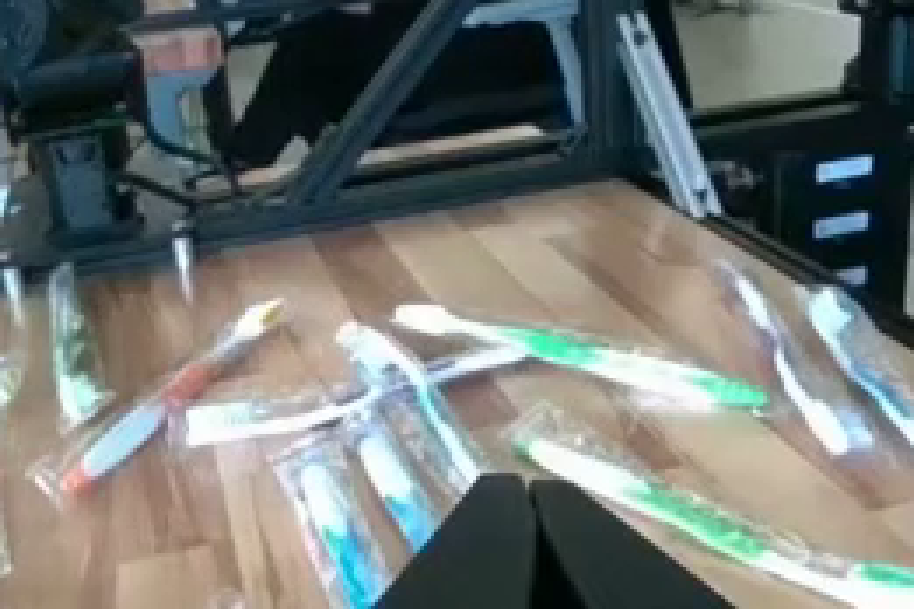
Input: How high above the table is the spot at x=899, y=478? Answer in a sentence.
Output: It's 0 mm up.
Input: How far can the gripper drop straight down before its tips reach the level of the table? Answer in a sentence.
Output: The drop is 172 mm.
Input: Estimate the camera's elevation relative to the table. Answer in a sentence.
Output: It's 235 mm up.
